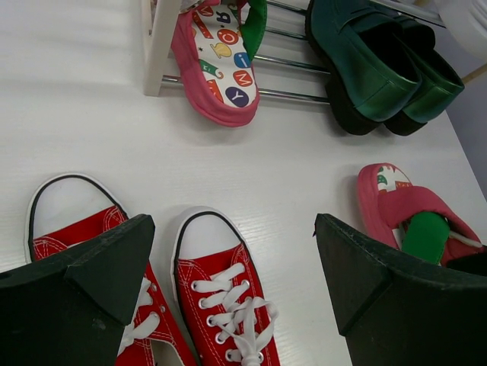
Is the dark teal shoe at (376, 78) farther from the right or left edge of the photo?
left
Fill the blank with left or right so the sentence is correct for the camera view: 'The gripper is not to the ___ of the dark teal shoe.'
right
